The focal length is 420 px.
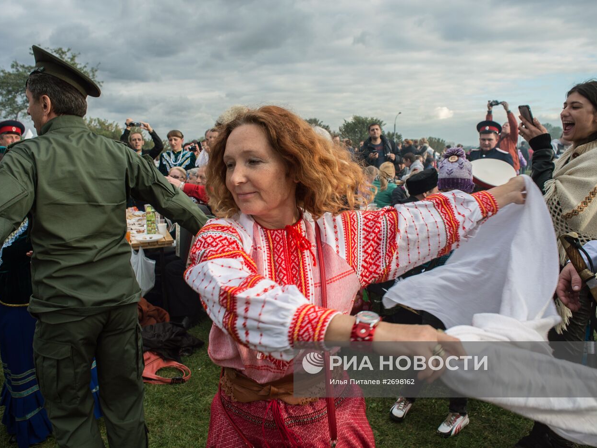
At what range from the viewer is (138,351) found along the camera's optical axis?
2698 mm

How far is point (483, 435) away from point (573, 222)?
171cm

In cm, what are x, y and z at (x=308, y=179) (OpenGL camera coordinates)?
(4, 16, -154)

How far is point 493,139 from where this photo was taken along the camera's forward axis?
6.82 m

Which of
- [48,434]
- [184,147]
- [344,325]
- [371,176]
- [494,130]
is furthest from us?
[184,147]

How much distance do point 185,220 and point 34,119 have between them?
1.06 meters

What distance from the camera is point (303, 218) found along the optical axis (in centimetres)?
169

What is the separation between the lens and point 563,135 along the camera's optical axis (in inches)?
130

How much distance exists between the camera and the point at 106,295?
2.42 metres

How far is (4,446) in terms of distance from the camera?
3.17 metres

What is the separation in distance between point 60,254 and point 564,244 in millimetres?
2441

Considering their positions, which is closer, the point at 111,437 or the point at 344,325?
the point at 344,325

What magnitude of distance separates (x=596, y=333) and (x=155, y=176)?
478 centimetres

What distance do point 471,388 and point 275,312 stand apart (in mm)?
553

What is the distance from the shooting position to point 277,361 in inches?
57.0

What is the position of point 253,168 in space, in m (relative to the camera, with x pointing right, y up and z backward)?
(-0.16, 0.19, -1.46)

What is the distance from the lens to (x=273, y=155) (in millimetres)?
1495

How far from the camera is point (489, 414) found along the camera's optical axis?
3.47 metres

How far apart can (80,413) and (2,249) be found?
4.00 feet

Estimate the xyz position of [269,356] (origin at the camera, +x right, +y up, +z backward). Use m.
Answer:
(-0.10, -0.45, -1.43)

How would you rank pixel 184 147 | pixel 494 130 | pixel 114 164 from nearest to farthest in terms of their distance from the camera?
pixel 114 164 < pixel 494 130 < pixel 184 147

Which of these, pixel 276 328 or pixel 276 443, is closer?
pixel 276 328

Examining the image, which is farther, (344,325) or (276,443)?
(276,443)
